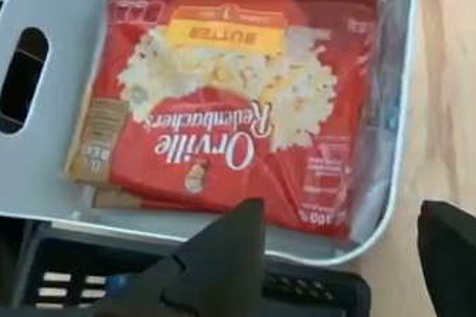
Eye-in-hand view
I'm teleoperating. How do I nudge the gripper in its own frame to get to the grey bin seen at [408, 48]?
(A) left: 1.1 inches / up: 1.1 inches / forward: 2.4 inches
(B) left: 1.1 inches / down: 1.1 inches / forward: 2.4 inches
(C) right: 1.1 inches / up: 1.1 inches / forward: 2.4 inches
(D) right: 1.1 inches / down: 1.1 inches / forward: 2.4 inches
(C) right: 1.1 inches / up: 1.1 inches / forward: 2.4 inches

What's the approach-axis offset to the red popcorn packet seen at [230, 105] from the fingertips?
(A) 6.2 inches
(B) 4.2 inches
(B) 4.2 inches

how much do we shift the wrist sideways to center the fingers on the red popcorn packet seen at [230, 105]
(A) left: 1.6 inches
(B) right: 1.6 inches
(A) left: 1.6 inches

